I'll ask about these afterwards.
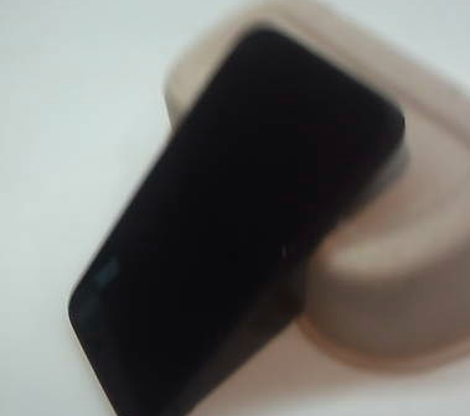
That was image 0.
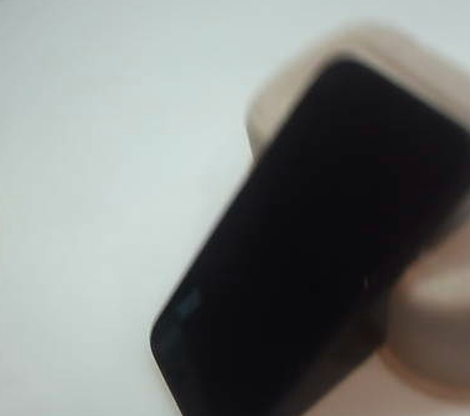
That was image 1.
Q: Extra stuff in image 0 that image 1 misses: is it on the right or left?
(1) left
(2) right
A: (2) right
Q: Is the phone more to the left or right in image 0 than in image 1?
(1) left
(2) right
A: (1) left
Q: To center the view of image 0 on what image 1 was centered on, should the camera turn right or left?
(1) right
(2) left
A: (2) left
